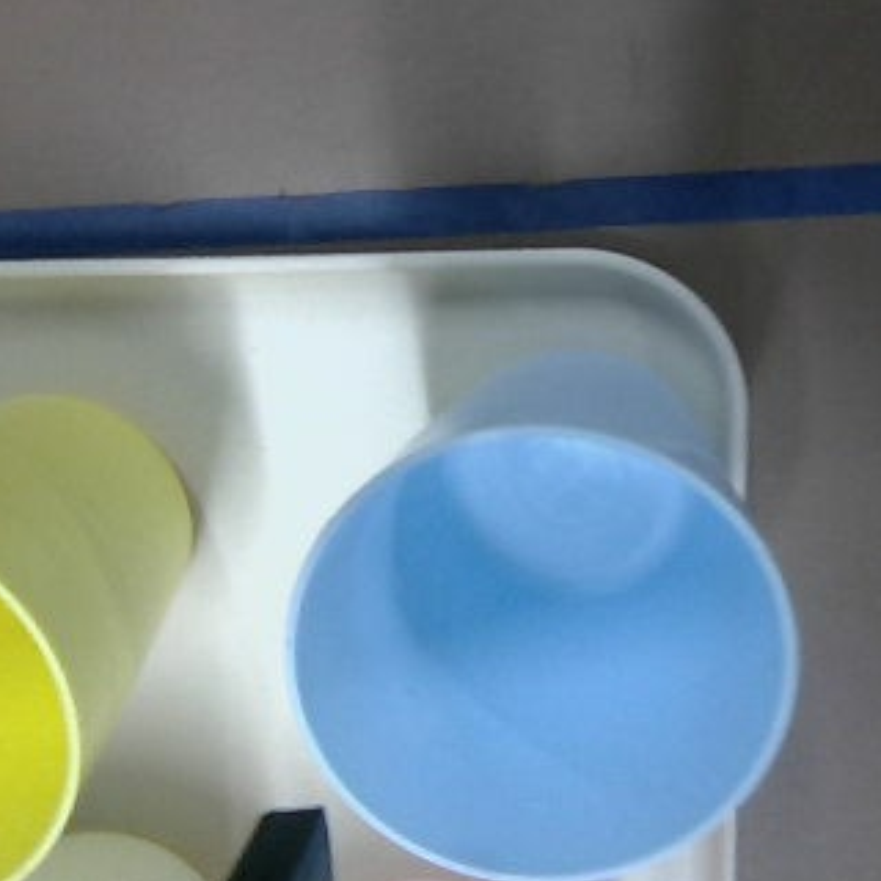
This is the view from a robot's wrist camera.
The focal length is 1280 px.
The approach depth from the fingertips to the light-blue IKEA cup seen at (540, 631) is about 4 in.
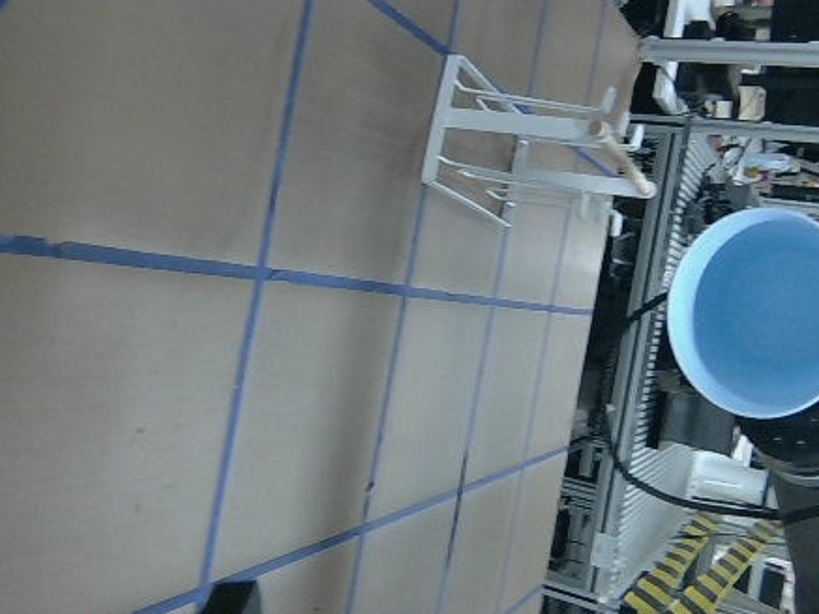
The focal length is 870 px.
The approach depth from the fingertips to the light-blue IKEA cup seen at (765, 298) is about 11 in.
